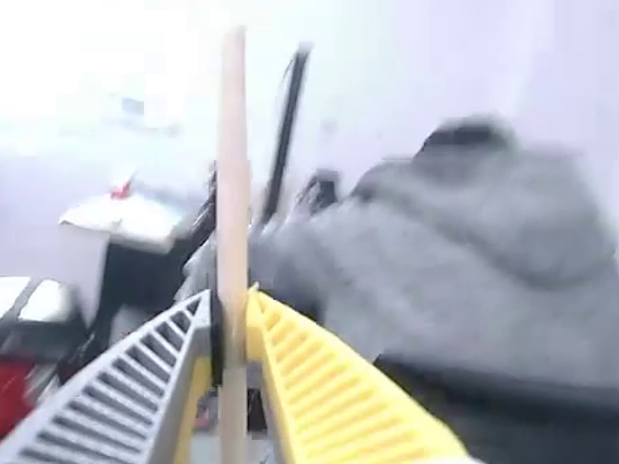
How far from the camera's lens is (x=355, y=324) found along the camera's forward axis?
0.815 metres

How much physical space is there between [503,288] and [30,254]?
1.884m

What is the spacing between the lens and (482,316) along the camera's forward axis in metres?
0.773

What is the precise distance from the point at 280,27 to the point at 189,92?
0.389 meters

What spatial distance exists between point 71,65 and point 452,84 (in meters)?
1.329

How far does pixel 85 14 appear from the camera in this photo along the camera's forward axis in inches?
81.74

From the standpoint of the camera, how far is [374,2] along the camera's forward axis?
6.623 feet

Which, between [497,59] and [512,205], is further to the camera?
[497,59]

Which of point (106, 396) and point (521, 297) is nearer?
point (106, 396)

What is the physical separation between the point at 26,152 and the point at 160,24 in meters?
0.677

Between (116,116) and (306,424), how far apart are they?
2.193 metres

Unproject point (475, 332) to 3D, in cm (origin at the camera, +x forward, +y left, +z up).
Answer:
(76.5, -19.9, -12.0)

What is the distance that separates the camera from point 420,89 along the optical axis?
206.0 centimetres

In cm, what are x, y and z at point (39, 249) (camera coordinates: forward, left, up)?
(218.0, 98.8, -6.6)

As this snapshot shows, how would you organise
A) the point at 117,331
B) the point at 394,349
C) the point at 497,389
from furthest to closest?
1. the point at 117,331
2. the point at 394,349
3. the point at 497,389

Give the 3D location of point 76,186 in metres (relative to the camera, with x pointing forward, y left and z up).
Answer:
(2.155, 0.847, 0.165)

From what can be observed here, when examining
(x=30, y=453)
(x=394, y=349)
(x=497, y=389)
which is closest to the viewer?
(x=30, y=453)

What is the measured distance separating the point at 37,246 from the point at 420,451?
2.324m

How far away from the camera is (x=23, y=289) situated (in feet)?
5.407

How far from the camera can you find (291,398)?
0.102 meters

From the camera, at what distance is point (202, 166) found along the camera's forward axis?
2.138 m

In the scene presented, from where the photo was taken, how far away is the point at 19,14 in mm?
2079
